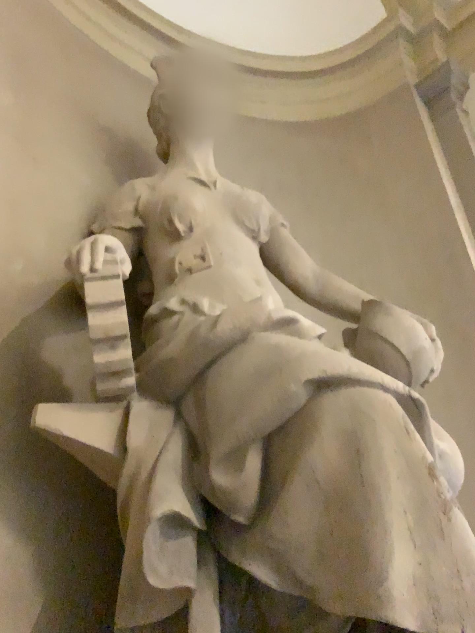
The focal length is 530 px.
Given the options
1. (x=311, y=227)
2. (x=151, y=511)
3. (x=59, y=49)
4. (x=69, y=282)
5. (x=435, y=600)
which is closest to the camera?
(x=435, y=600)

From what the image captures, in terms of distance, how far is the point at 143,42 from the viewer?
3.69 m

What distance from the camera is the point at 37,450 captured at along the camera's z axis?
200 cm

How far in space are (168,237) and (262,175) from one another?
1632 mm

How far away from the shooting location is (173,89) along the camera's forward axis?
107 inches

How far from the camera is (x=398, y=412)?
136 centimetres

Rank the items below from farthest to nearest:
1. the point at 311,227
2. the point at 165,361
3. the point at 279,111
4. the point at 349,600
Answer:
the point at 279,111, the point at 311,227, the point at 165,361, the point at 349,600

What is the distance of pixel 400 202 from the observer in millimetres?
3619

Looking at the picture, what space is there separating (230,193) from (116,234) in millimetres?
577

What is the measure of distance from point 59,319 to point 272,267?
1051 mm

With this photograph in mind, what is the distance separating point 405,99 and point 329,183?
0.84m

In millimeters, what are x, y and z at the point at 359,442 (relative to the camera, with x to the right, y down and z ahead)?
(298, 316, 1319)

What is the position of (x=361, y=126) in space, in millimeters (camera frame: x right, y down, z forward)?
(923, -1420, 4008)

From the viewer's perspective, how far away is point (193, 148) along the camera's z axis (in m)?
2.68

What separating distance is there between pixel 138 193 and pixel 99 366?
3.84 feet

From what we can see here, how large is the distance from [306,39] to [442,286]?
8.09 ft

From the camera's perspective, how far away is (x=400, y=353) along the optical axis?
6.64 feet

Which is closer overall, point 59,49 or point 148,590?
point 148,590

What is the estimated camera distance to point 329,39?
4375 millimetres

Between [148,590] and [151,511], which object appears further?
[148,590]

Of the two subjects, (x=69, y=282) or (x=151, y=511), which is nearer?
(x=151, y=511)

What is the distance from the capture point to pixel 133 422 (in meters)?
1.73

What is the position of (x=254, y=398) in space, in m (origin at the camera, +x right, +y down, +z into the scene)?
(0.05, 0.23, 1.48)
